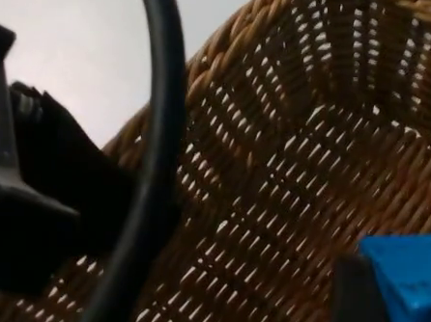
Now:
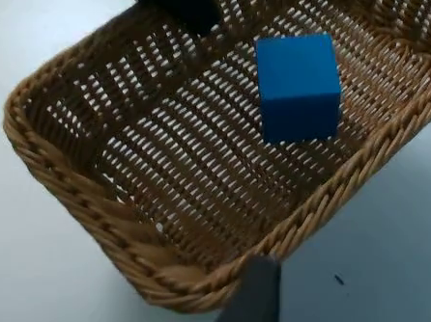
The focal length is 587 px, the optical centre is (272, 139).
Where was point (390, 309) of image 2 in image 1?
out of view
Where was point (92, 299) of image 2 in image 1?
out of view
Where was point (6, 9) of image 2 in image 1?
out of view
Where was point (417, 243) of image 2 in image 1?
out of view
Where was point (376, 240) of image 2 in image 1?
out of view
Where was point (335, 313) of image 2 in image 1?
out of view
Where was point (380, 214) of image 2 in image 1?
out of view
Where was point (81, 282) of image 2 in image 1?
out of view
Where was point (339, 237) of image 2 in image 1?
out of view
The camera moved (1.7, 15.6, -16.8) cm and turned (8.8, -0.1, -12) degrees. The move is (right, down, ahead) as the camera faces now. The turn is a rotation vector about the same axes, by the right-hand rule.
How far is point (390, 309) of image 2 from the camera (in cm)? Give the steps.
Match in image 1: out of view, so can't triangulate
Depth by eye ≈ 41.5 cm
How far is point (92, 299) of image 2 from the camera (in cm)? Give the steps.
Match in image 1: out of view, so can't triangulate
Depth by eye ≈ 41.6 cm
